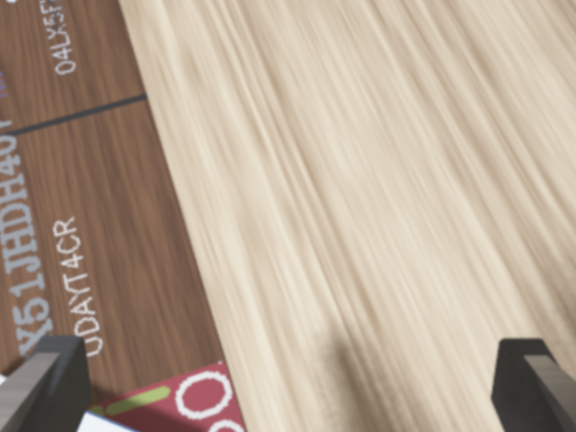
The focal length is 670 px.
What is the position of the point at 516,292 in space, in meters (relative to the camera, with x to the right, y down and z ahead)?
(0.094, 0.031, 0.273)

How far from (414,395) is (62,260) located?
0.154 metres

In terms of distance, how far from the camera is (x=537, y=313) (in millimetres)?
269

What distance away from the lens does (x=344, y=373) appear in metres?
0.260

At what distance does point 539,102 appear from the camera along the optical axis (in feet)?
1.016

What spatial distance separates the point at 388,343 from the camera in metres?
0.265

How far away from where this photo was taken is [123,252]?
0.281m

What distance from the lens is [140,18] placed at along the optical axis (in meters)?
0.331

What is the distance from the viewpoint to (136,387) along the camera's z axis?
0.258 m

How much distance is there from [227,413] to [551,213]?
0.160 m

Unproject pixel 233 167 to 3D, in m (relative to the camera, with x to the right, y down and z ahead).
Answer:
(-0.024, -0.021, 0.297)

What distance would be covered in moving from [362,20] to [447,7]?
0.142 ft

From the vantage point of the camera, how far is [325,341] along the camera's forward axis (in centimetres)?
26.5

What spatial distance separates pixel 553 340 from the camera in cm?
26.5

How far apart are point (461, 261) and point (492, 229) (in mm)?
21

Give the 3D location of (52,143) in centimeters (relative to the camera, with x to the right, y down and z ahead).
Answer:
(-10.7, -3.3, 30.2)
